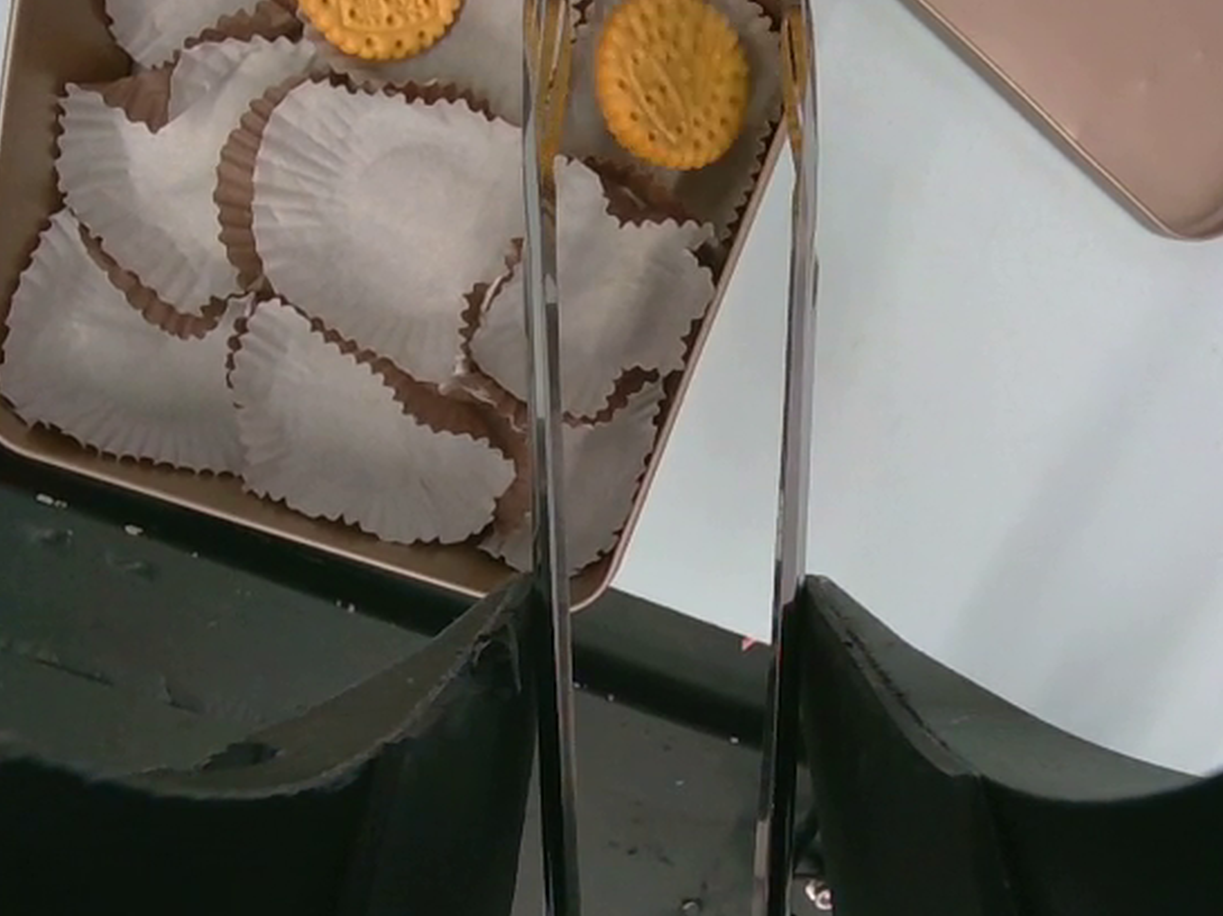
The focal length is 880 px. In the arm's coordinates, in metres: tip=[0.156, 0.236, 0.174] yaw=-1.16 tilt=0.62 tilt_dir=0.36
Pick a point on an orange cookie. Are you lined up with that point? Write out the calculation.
Orange cookie: at (674, 79)
Going straight down, the gripper lands at: (660, 444)
Gap right in the picture ≈ 0.006 m
Gap up in the picture ≈ 0.106 m
Picture right, in the arm's axes = (cos(yaw), sin(yaw)) = (cos(-1.16), sin(-1.16)) = (0.399, -0.917)
Picture up, in the arm's axes = (-sin(yaw), cos(yaw)) = (0.917, 0.399)
Move = gap right · picture right + gap up · picture up = 0.006 · (0.399, -0.917) + 0.106 · (0.917, 0.399) = (0.100, 0.037) m
Target = tip + move = (0.156, 0.236) + (0.100, 0.037) = (0.256, 0.273) m
Length of the move = √(0.100² + 0.037²) = 0.107 m
Lined up (within 0.02 m)? 0.107 ≥ 0.02, so no
